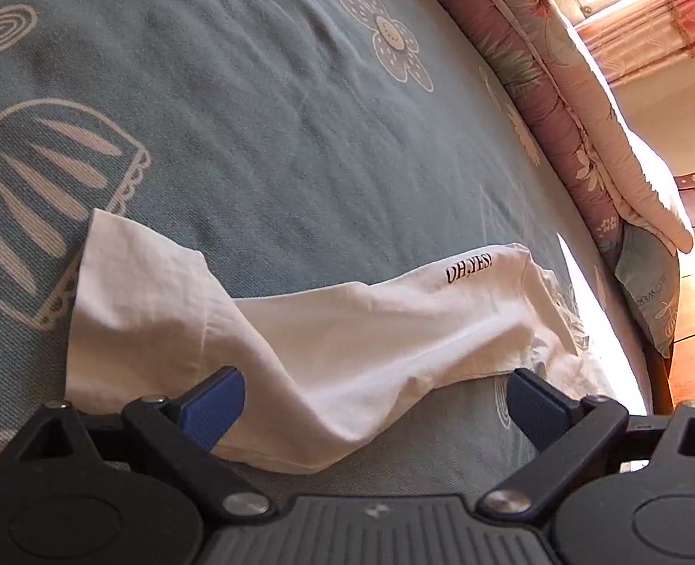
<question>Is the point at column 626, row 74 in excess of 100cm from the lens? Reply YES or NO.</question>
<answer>YES</answer>
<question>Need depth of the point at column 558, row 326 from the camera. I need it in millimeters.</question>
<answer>546mm</answer>
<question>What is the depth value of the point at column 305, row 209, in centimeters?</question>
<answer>26cm</answer>
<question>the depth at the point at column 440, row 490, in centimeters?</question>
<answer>26cm</answer>
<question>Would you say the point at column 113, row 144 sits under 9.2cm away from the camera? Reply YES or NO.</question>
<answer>NO</answer>
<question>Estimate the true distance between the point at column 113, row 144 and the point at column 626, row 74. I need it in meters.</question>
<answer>2.68m</answer>
